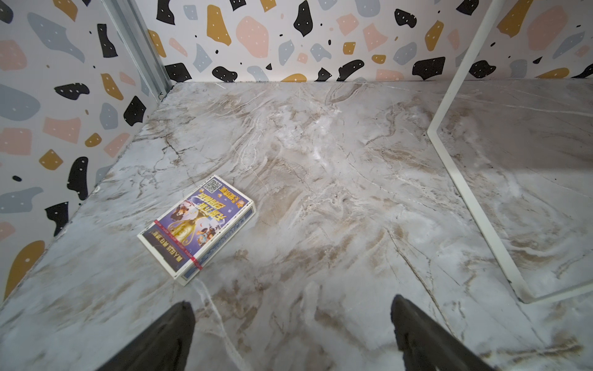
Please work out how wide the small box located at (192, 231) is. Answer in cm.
6.1 centimeters or so.
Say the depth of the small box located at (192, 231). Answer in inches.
Roughly 7.2 inches from the viewpoint.
